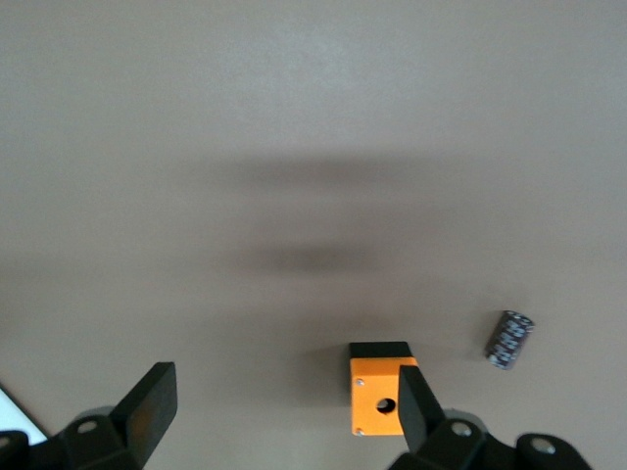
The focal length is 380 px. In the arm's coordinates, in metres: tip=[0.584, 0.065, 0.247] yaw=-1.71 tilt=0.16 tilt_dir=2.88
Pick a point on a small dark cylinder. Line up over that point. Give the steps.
Small dark cylinder: at (509, 339)
Where the gripper would land: (308, 228)
Gap right in the picture ≈ 0.223 m
Gap up in the picture ≈ -0.124 m
Picture right, in the arm's axes = (cos(yaw), sin(yaw)) = (cos(-1.71), sin(-1.71)) = (-0.139, -0.990)
Picture up, in the arm's axes = (-sin(yaw), cos(yaw)) = (0.990, -0.139)
Move = gap right × picture right + gap up × picture up = 0.223 × (-0.139, -0.990) + (-0.124) × (0.990, -0.139) = (-0.154, -0.204) m
New position = tip + move = (0.584, 0.065) + (-0.154, -0.204) = (0.430, -0.139) m
Distance to move = √((-0.154)² + (-0.204)²) = 0.256 m
Lined up to begin with (within 0.02 m)? 0.256 ≥ 0.02, so no
